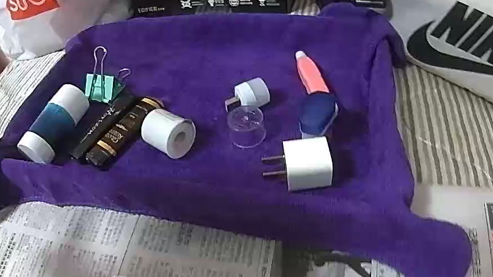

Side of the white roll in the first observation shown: left.
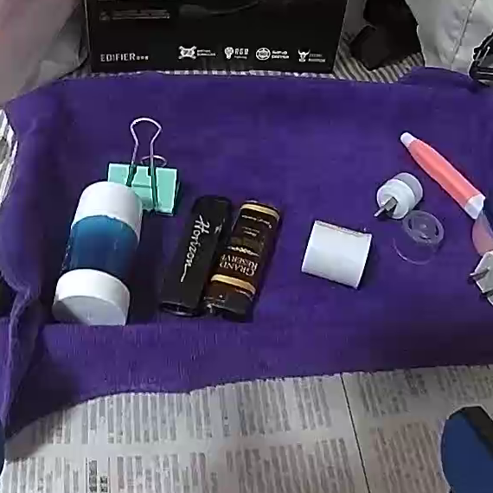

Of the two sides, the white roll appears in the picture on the right.
